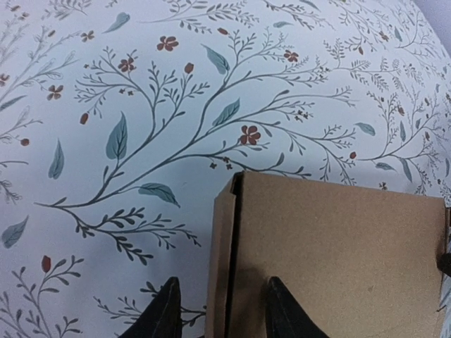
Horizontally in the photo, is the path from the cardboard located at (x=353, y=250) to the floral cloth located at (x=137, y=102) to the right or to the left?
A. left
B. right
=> A
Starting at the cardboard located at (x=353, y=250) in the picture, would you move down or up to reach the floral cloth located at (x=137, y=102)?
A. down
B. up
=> B
